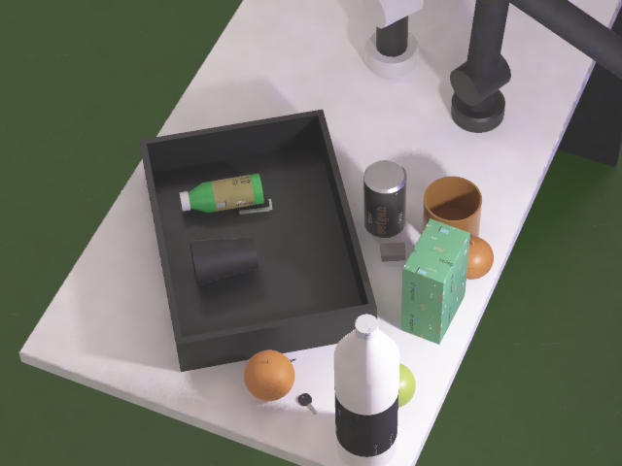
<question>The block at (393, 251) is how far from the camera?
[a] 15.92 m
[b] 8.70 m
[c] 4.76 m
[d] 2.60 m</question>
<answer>[d] 2.60 m</answer>
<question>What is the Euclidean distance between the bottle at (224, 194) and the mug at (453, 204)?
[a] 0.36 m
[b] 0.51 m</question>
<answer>[a] 0.36 m</answer>
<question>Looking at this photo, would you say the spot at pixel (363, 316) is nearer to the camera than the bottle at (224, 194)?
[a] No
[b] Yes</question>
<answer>[b] Yes</answer>
